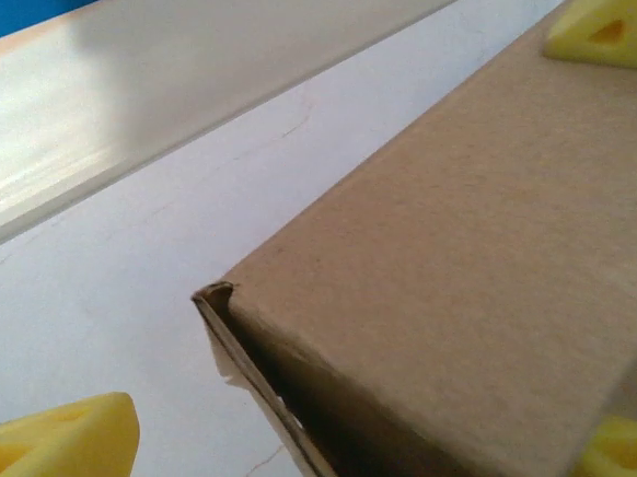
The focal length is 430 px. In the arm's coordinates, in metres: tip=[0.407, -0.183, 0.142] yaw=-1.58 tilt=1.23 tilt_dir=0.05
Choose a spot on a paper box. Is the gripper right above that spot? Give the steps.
Paper box: pixel (467, 264)
Where the gripper would land: (311, 413)
Offset right in the image: about 0.030 m
Offset up in the image: about 0.003 m
Image right, in the arm's axes = (cos(yaw), sin(yaw)) = (cos(-1.58), sin(-1.58)) = (-0.009, -1.000)
Image up, in the arm's axes = (-sin(yaw), cos(yaw)) = (1.000, -0.009)
Move = offset right * image right + offset up * image up = 0.030 * (-0.009, -1.000) + 0.003 * (1.000, -0.009) = (0.003, -0.030) m
Target = tip + move = (0.407, -0.183) + (0.003, -0.030) = (0.410, -0.213) m
Distance to move = sqrt(0.003^2 + (-0.030)^2) = 0.030 m
Lined up (within 0.02 m)? 0.030 >= 0.02, so no
